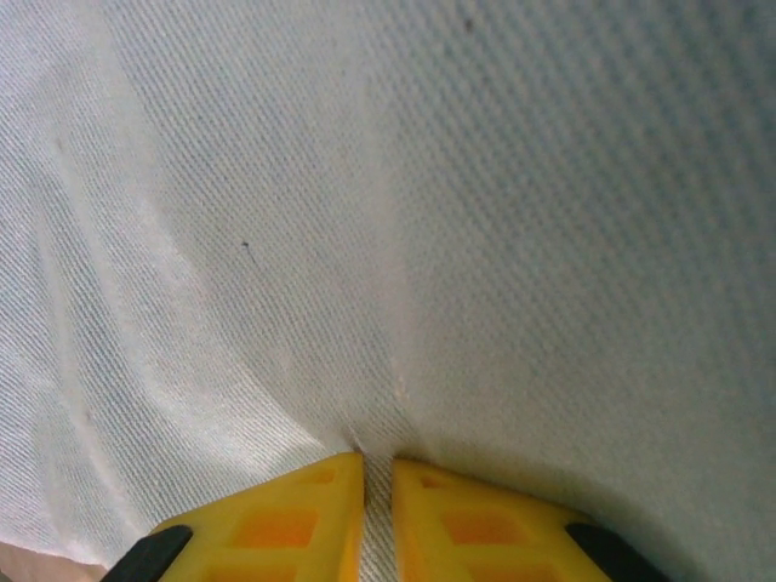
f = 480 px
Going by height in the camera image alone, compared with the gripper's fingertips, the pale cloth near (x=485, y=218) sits higher.
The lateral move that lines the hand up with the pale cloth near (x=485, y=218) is 0.011 m to the right.
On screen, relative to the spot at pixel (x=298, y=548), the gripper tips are higher.
